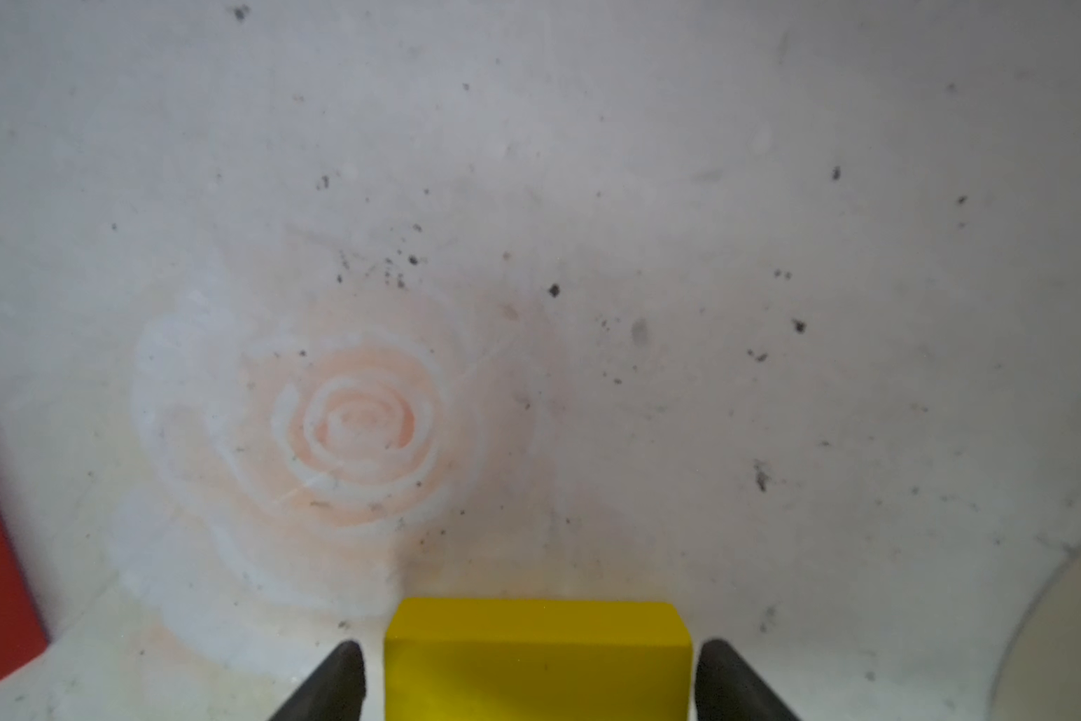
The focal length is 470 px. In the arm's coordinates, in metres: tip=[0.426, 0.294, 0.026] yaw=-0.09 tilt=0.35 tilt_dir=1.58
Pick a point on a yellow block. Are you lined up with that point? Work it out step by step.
Yellow block: pixel (532, 691)
Where the gripper would land: (526, 669)
Error right in the picture ≈ 0.000 m
Error up in the picture ≈ -0.004 m
Picture right, in the arm's axes = (cos(yaw), sin(yaw)) = (cos(-0.09), sin(-0.09)) = (0.996, -0.090)
Picture up, in the arm's axes = (-sin(yaw), cos(yaw)) = (0.090, 0.996)
Move = error right × picture right + error up × picture up = 0.000 × (0.996, -0.090) + (-0.004) × (0.090, 0.996) = (0.000, -0.004) m
Target = tip + move = (0.426, 0.294) + (0.000, -0.004) = (0.426, 0.290) m
Distance to move = √(0.000² + (-0.004)²) = 0.004 m
Lined up (within 0.02 m)? 0.004 < 0.02, so yes
